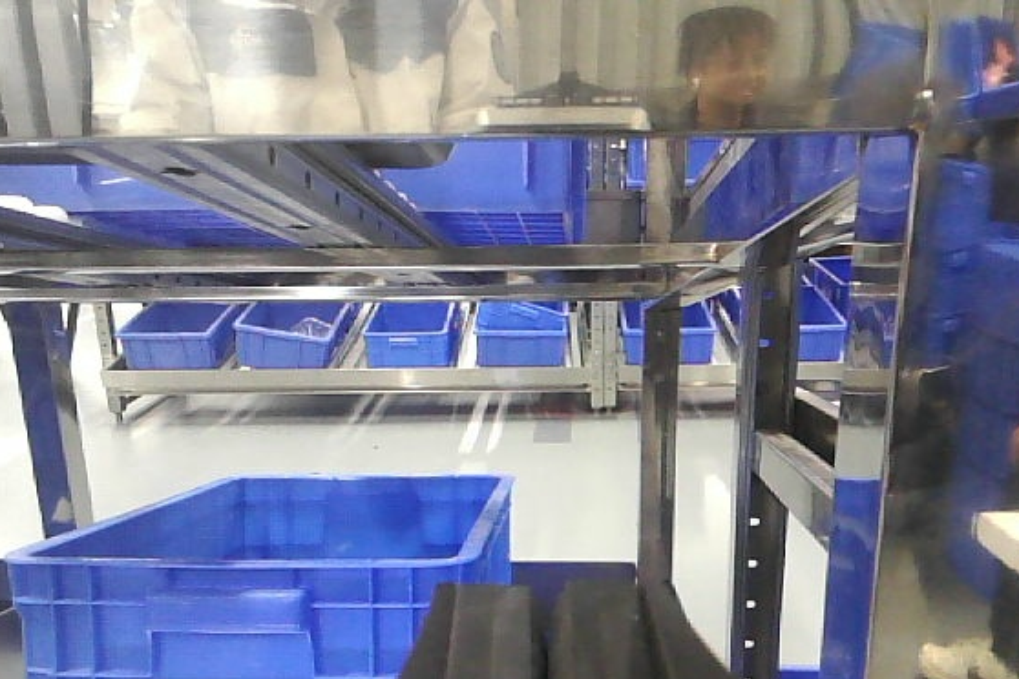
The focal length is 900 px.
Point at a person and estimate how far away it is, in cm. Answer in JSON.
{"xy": [724, 64], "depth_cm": 19.9}
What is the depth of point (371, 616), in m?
0.58
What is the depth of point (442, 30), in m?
0.19
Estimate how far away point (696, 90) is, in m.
0.20
